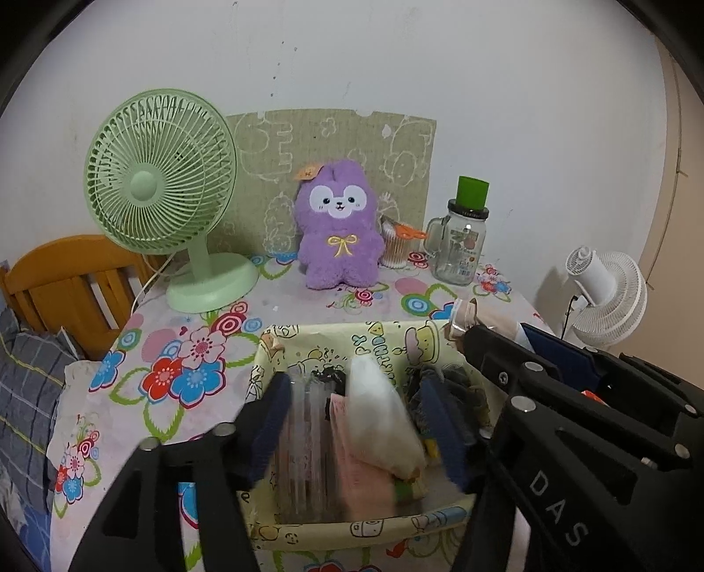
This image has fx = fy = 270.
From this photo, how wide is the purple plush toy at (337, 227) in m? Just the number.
0.139
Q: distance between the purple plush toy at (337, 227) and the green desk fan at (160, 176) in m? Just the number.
0.260
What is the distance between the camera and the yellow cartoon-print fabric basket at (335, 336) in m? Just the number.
0.210
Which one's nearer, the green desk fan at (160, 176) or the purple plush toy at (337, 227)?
green desk fan
